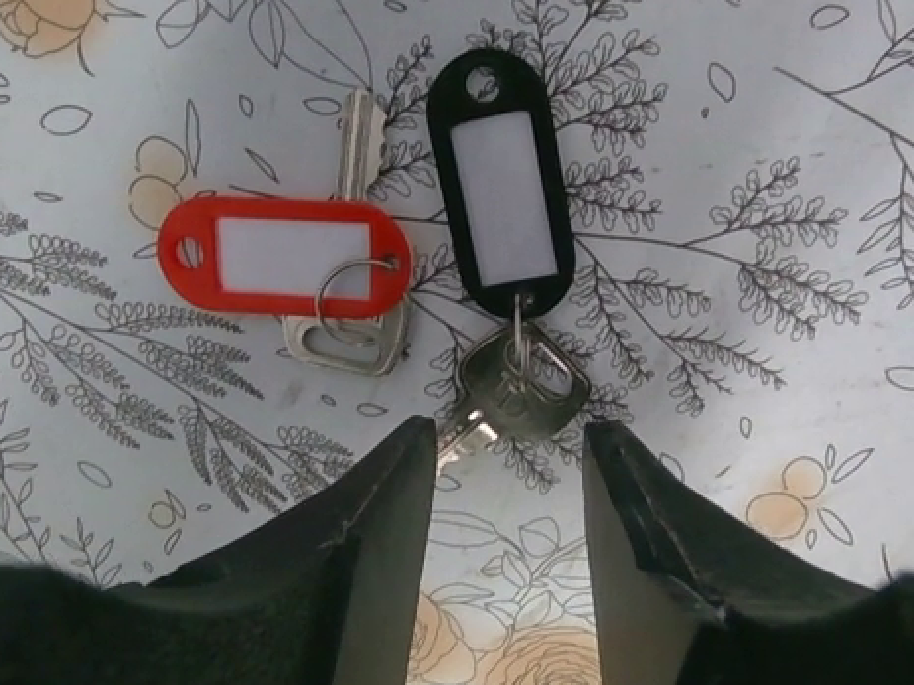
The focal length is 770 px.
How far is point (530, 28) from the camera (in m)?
0.13
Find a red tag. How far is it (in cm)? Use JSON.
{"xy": [235, 253], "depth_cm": 14.4}
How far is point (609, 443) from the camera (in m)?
0.13
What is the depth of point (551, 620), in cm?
16.9
